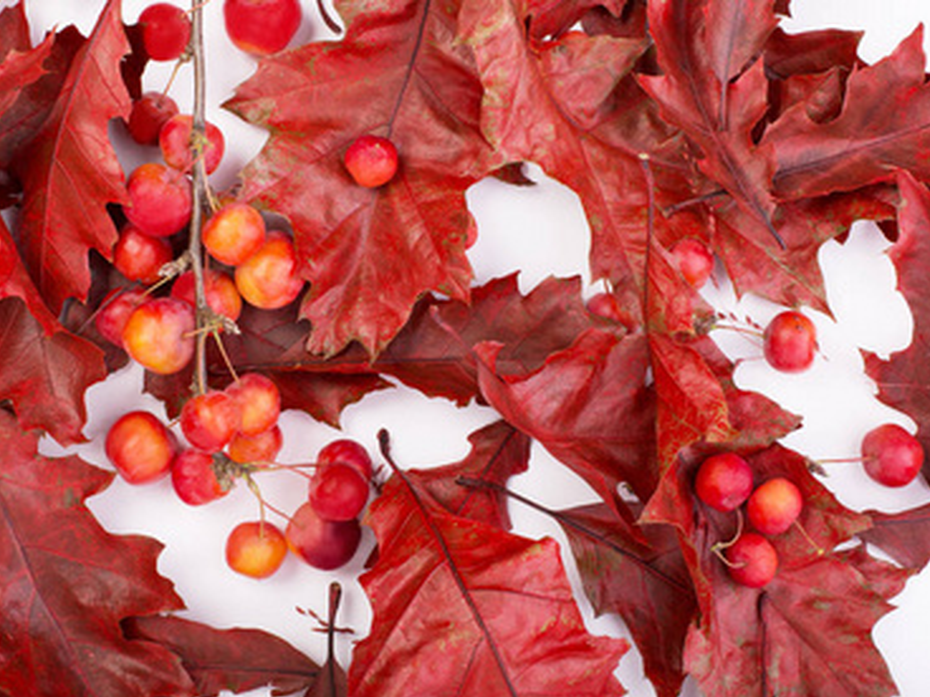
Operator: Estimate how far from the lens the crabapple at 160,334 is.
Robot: 44.7 centimetres
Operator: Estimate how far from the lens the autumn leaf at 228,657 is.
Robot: 46.9 centimetres
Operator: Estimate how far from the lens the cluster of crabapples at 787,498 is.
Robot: 45.4 centimetres
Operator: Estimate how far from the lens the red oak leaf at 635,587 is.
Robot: 46.7 centimetres
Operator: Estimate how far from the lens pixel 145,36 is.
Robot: 46.6 centimetres
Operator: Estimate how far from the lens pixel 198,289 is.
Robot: 45.3 centimetres
